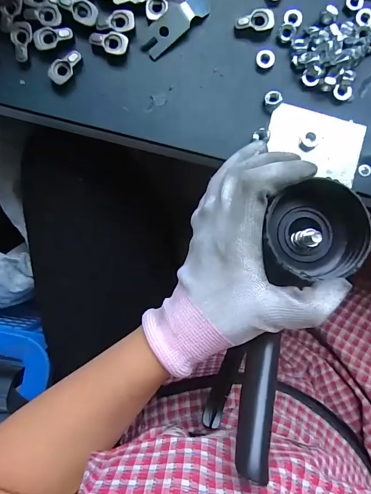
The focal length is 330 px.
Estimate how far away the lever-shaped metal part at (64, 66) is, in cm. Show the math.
Endpoints: (77, 51), (53, 83)
True span ≈ 3.1 cm
Apparent span = √((77 − 53)² + (83 − 51)²) = 40 px
Depth = focal length × true span / apparent span = 330 × 3.1 / 40 = 25.6 cm
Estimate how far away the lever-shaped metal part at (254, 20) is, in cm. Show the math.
Endpoints: (235, 22), (274, 22)
True span ≈ 3.1 cm
Apparent span = 274 − 235 = 39 px
Depth = focal length × true span / apparent span = 330 × 3.1 / 39 = 26.2 cm
